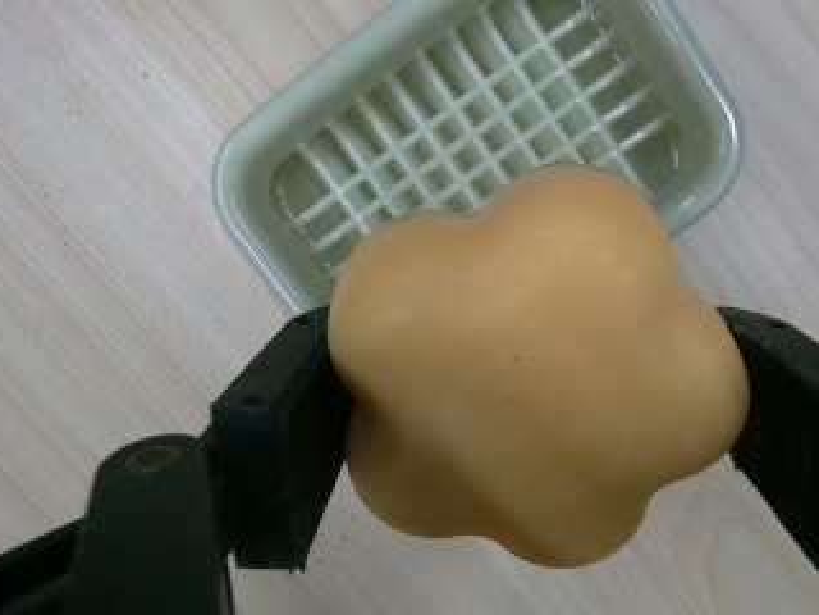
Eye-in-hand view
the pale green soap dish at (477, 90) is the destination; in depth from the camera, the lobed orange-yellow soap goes farther
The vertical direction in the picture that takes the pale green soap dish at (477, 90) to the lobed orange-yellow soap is down.
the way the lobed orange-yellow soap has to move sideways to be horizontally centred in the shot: left.
